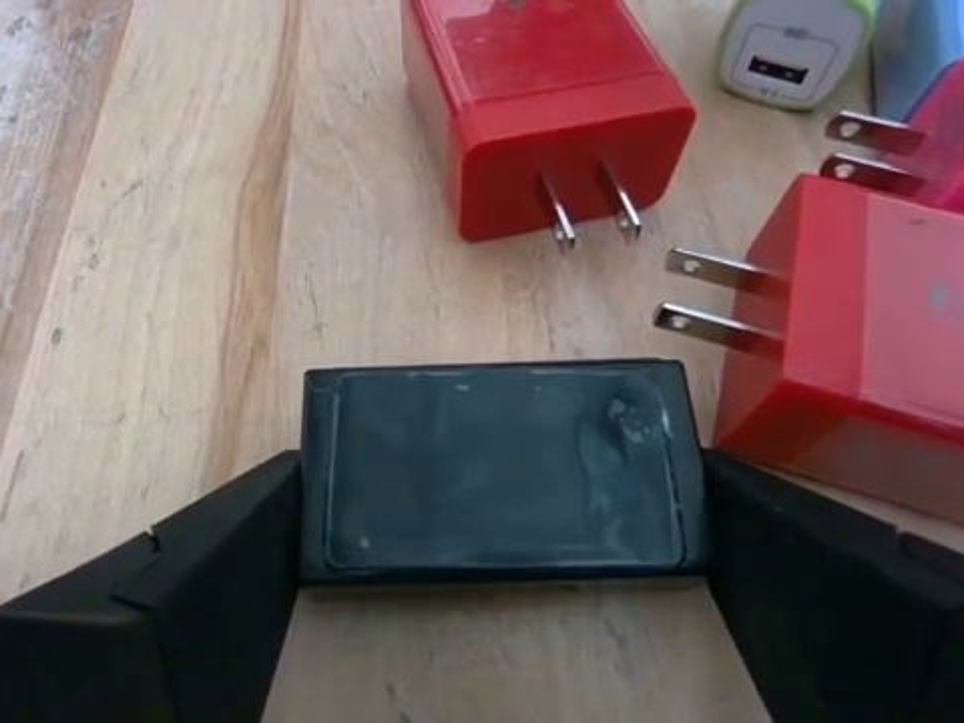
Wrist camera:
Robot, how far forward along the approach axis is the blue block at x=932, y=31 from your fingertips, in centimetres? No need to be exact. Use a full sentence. The axial distance from the jaws to the blue block at x=932, y=31 is 5 cm.
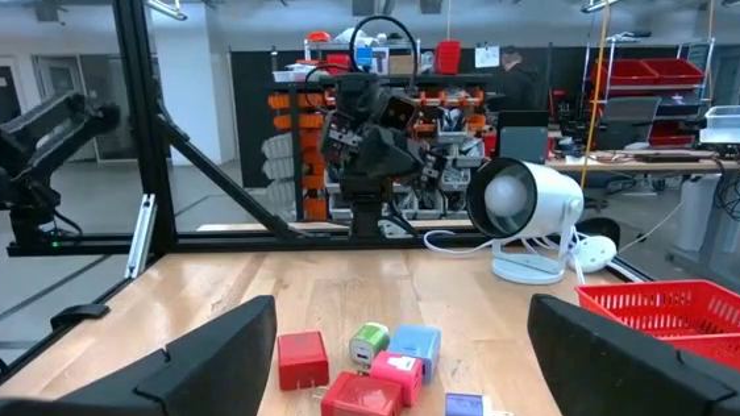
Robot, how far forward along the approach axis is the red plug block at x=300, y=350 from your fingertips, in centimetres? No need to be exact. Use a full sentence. The axial distance from the jaws to the red plug block at x=300, y=350 is 24 cm.
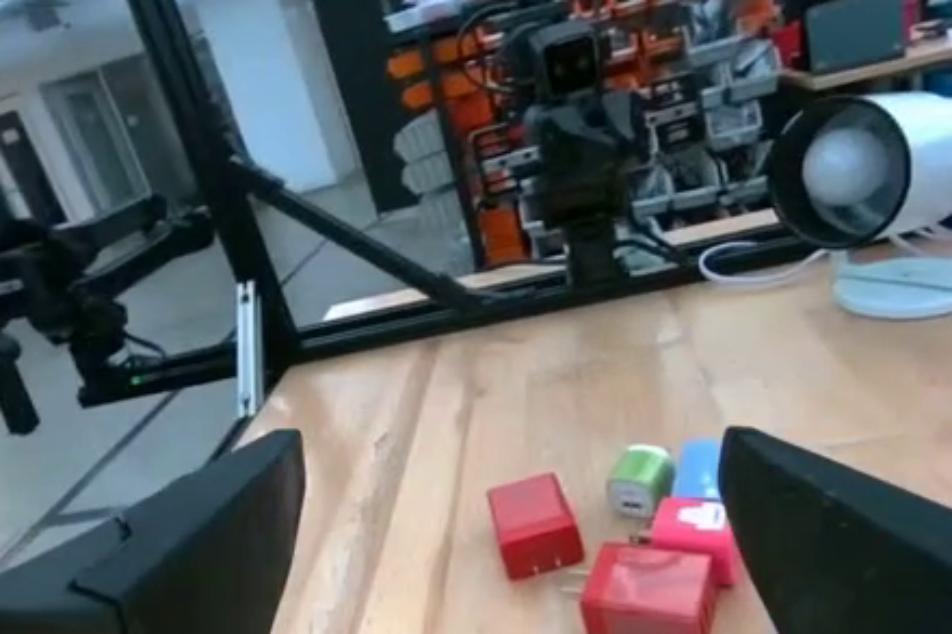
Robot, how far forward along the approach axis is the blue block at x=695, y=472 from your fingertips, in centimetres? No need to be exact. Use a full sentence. The axial distance from the jaws to the blue block at x=695, y=472 is 24 cm.
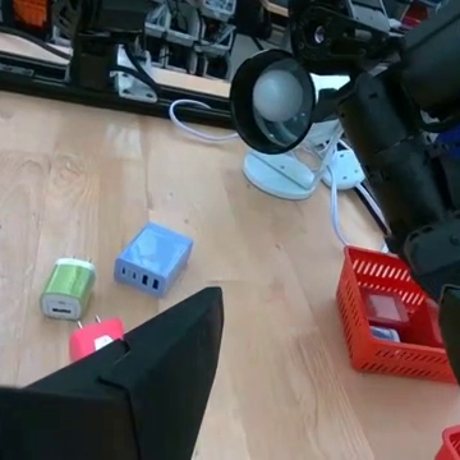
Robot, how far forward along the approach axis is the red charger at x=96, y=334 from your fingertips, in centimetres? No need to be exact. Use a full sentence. The axial distance from the jaws to the red charger at x=96, y=334 is 12 cm.
